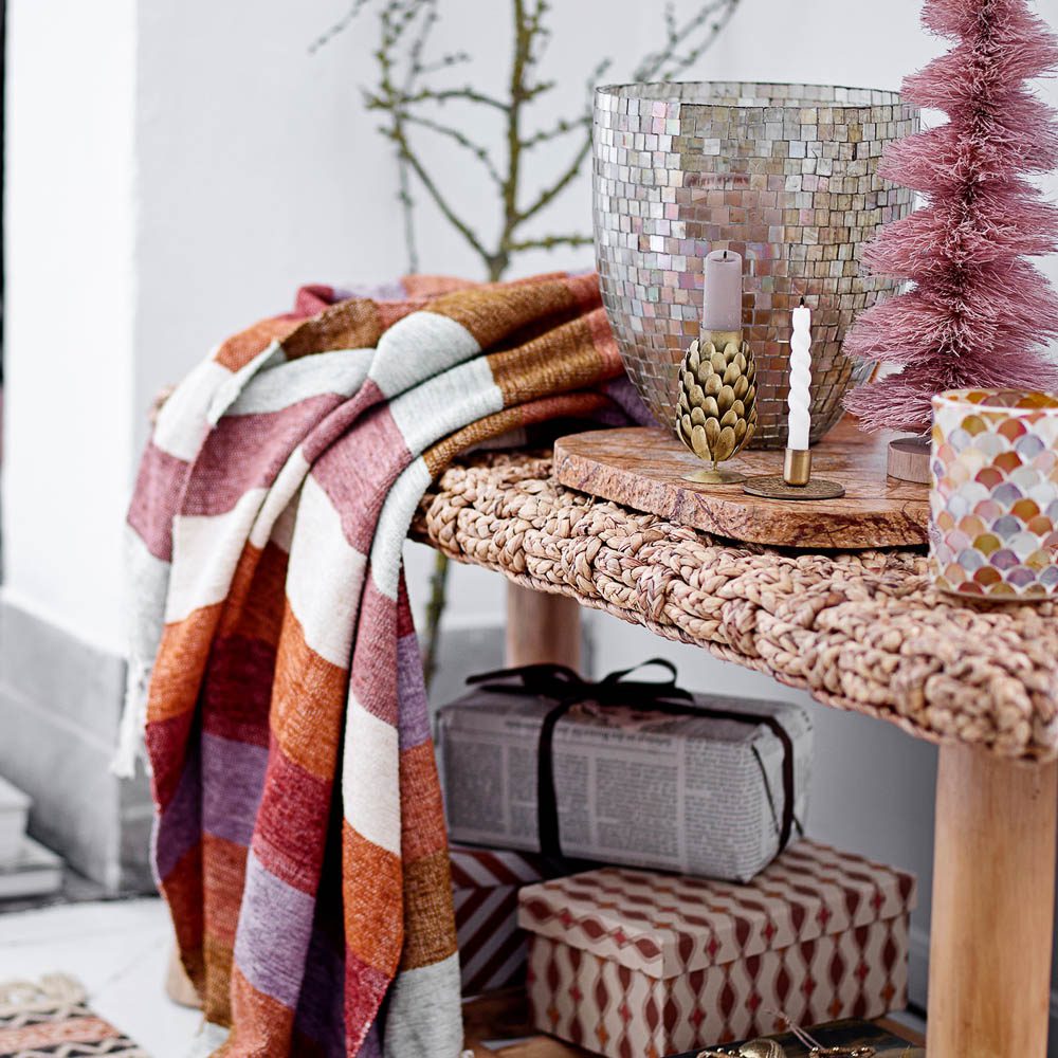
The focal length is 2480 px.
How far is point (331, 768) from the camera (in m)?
2.054
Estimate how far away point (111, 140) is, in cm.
275.4
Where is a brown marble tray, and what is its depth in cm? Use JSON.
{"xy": [745, 514], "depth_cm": 170.4}
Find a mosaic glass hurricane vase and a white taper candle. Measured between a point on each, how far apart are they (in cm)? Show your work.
Mosaic glass hurricane vase: pixel (748, 208), depth ≈ 186.9 cm
White taper candle: pixel (800, 380), depth ≈ 175.3 cm
Offset across the image ≈ 13.9 cm
Depth offset = 186.9 − 175.3 = 11.6 cm
Distance = √(offset across the image² + depth offset²) = √(13.9² + 11.6²) = 18.1 cm
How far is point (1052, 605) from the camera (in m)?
1.580
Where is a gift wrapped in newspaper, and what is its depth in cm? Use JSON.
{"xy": [624, 770], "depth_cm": 216.2}
